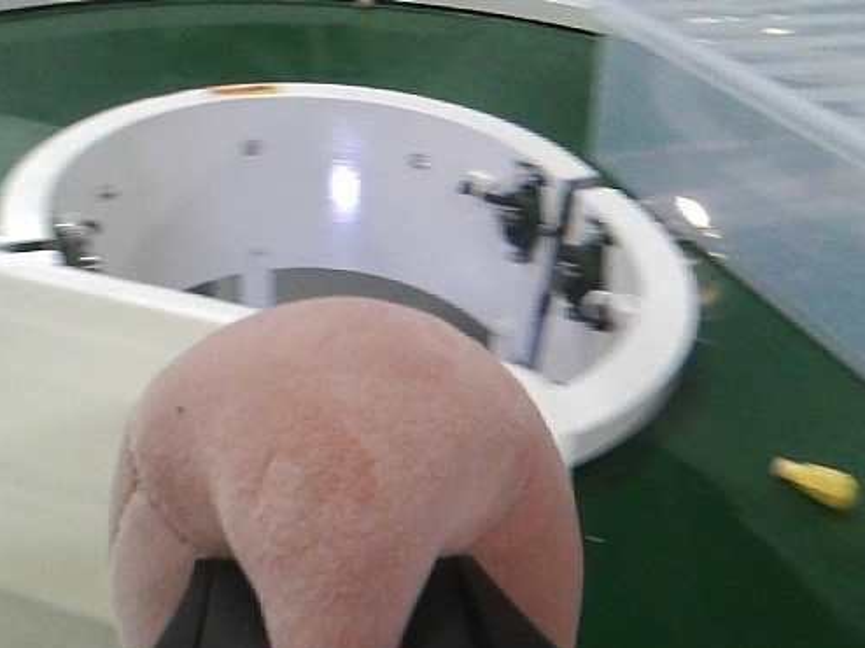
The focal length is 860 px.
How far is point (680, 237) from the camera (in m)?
0.876
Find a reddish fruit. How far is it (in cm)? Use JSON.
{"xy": [351, 473], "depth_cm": 9.9}
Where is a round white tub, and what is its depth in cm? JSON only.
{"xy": [638, 351], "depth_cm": 64.6}
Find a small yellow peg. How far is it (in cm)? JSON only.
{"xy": [818, 486], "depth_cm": 58.1}
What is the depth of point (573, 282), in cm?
84.7
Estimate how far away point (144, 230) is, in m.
0.976
